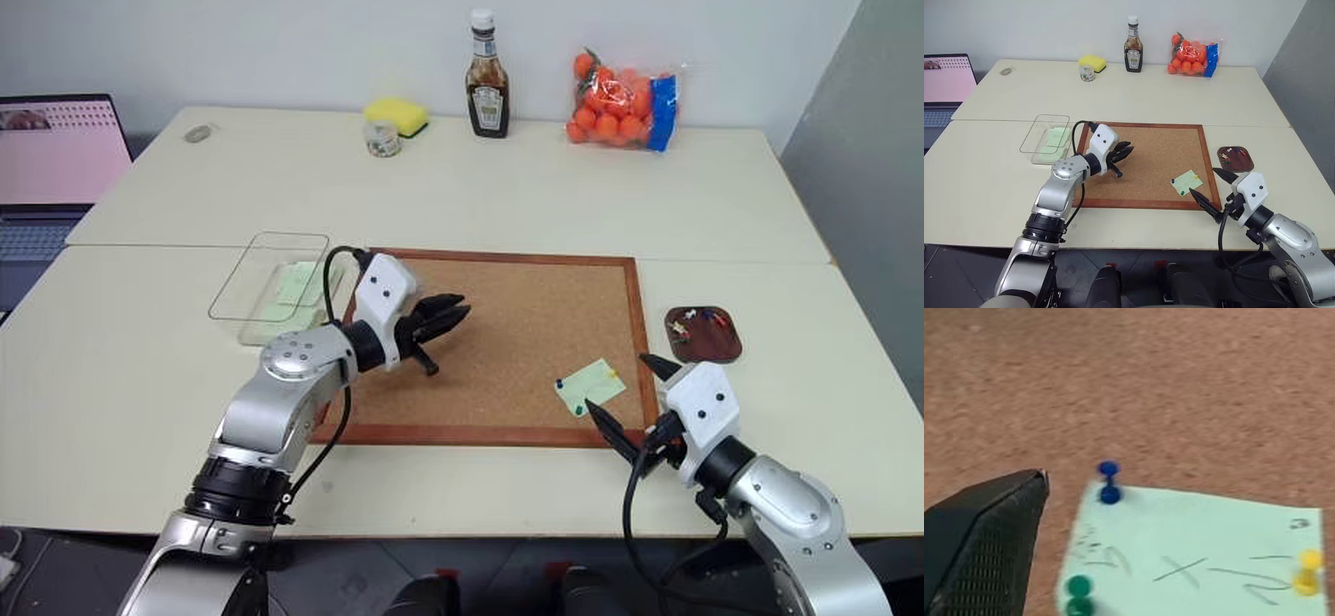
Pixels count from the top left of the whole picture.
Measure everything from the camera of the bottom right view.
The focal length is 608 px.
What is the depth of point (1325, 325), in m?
0.276
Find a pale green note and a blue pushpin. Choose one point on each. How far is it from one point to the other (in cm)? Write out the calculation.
Pale green note: at (1200, 579), depth ≈ 17.3 cm
Blue pushpin: at (1108, 478), depth ≈ 18.6 cm
Gap in the image plane ≈ 4.0 cm
Depth gap = 18.6 - 17.3 = 1.3 cm
Total distance = sqrt(gap in the image plane^2 + depth gap^2) = sqrt(4.0^2 + 1.3^2) = 4.2 cm
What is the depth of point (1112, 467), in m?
0.186
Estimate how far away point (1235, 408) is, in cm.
22.8
